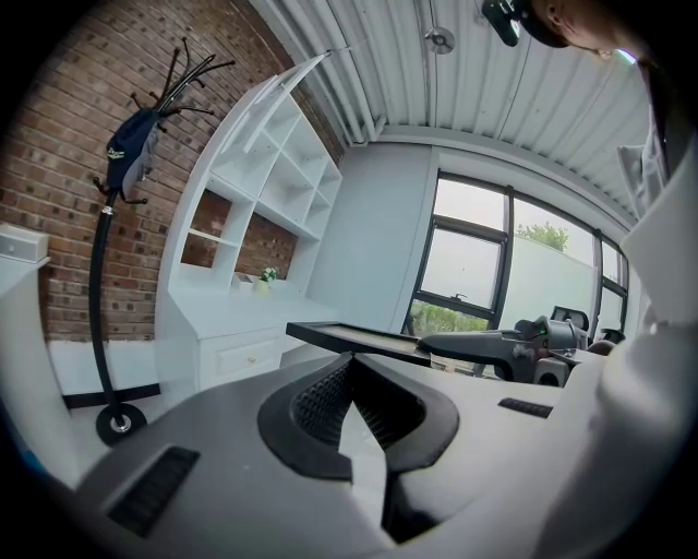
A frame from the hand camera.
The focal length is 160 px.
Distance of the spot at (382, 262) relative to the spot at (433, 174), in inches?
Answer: Around 46.6 in.
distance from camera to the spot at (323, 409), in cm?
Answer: It's roughly 7.2 cm from the lens.
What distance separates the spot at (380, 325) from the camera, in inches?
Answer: Estimated at 60.1 in.
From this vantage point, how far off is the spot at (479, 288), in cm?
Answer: 157.0 cm, roughly.
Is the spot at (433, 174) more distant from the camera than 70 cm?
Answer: Yes.
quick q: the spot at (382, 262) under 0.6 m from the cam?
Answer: No.
